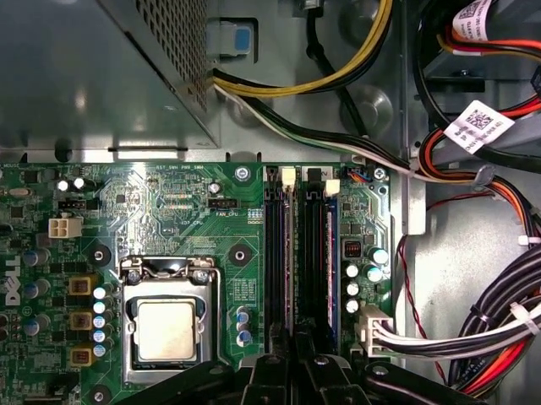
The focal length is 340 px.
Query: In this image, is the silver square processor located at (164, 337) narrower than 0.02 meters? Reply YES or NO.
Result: NO
